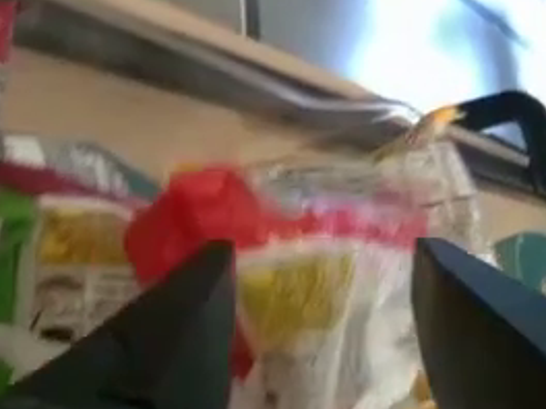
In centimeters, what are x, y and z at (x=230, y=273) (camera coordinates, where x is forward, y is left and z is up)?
(9.8, 0.6, -1.0)

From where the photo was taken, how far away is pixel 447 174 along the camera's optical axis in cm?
23.2

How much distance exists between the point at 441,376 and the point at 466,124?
23.83 inches

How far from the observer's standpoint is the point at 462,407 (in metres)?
0.09

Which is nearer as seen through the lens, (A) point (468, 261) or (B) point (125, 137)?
(A) point (468, 261)

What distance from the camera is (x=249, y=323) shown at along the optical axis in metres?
0.12

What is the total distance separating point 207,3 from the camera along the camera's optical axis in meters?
1.68

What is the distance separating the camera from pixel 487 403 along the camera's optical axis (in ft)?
0.27

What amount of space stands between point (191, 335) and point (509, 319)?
0.04m

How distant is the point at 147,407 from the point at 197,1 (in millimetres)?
1686

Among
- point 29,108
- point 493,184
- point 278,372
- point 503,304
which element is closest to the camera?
point 503,304

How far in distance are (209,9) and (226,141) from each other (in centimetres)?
142.9

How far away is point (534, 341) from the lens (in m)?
0.07

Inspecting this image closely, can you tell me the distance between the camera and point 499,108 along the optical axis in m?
0.65

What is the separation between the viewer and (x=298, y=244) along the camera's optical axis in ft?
0.41

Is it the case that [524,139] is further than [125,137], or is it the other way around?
[524,139]

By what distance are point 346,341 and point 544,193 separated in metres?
0.61

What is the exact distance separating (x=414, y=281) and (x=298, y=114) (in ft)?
0.90

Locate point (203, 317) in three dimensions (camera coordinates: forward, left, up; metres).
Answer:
(0.079, 0.008, -0.013)

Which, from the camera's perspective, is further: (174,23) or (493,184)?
(493,184)

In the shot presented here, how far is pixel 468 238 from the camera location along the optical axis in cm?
22.3

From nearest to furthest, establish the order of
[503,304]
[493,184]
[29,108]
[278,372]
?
1. [503,304]
2. [278,372]
3. [29,108]
4. [493,184]

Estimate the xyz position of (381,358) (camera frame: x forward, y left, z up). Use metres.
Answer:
(0.131, -0.021, -0.029)
